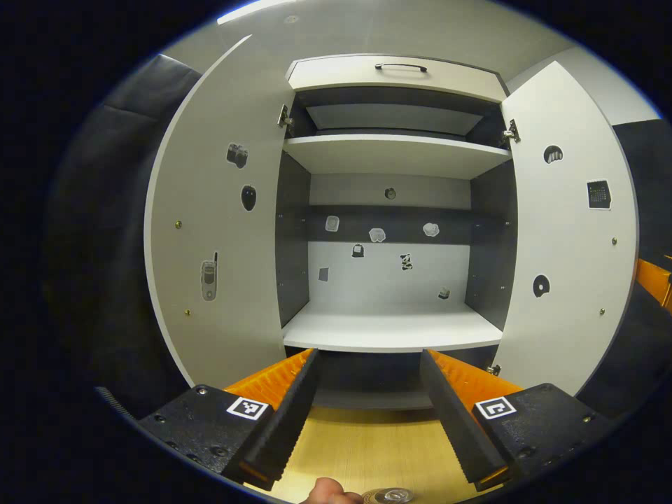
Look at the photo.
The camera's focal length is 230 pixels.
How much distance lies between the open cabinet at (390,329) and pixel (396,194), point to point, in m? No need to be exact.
0.41 m
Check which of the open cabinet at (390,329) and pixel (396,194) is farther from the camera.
pixel (396,194)
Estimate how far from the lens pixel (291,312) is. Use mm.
500 mm
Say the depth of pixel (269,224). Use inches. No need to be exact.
15 in
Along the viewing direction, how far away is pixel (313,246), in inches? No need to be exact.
26 in
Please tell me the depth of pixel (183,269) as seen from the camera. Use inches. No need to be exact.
7 in
